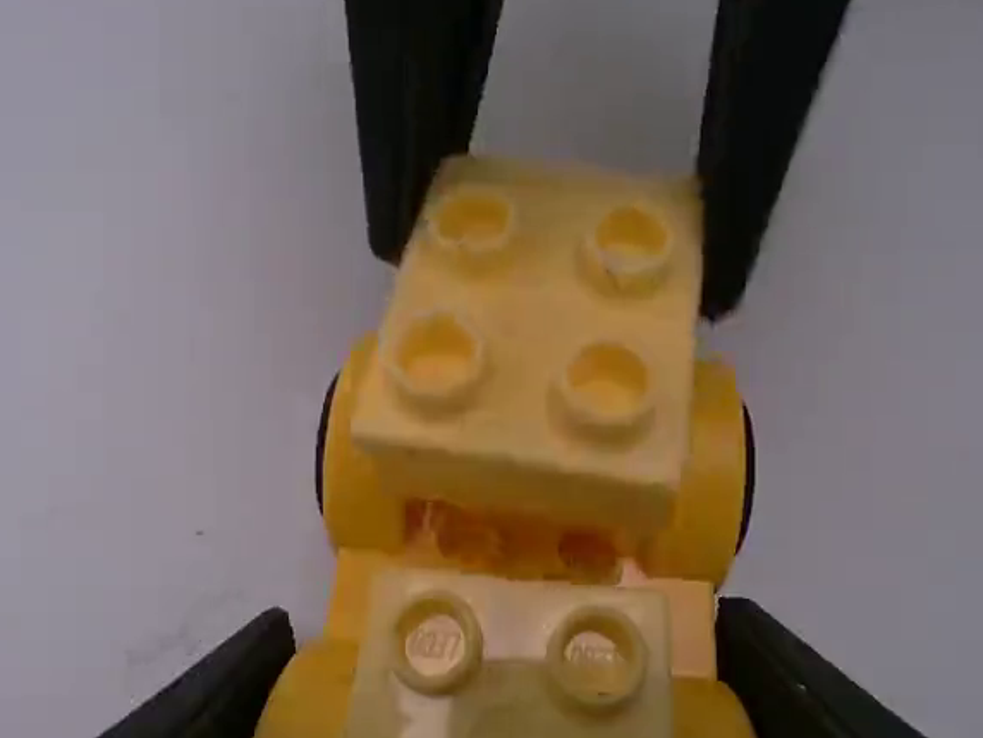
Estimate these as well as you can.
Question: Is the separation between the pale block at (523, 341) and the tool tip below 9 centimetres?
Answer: yes

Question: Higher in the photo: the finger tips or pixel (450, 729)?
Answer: the finger tips

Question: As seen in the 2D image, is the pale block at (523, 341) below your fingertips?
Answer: no

